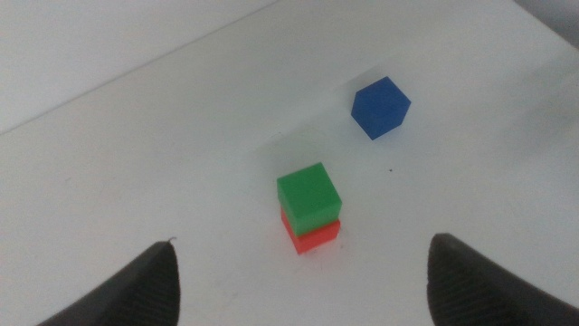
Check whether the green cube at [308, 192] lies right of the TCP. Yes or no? yes
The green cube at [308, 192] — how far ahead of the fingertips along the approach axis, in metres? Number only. 0.255
